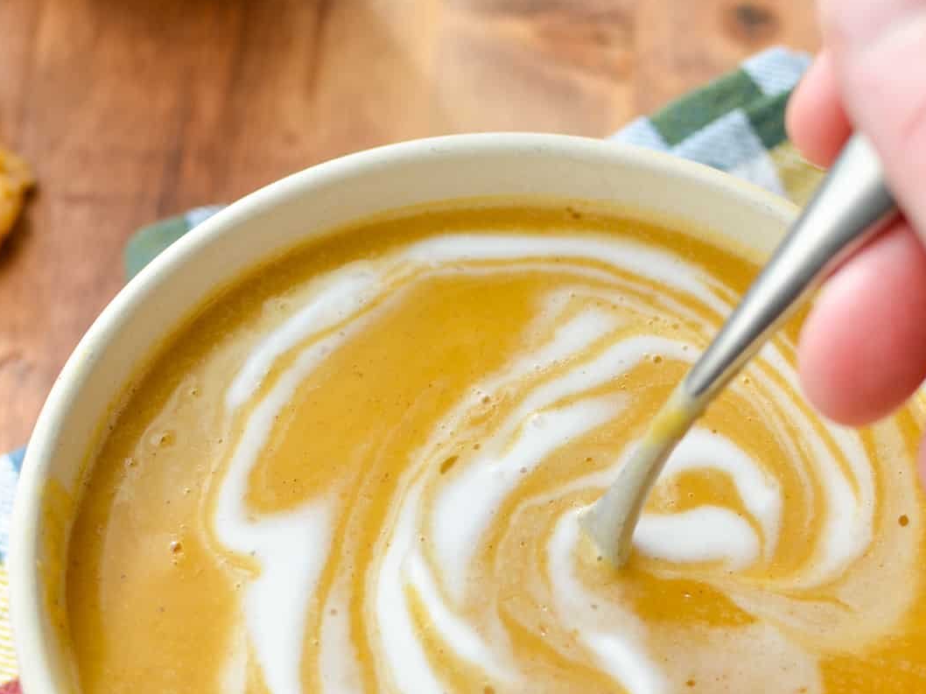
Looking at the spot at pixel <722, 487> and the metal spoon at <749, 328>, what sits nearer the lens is the metal spoon at <749, 328>.
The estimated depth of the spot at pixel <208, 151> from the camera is four hundred sixty-one millimetres.
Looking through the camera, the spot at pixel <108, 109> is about four hundred sixty-seven millimetres away.
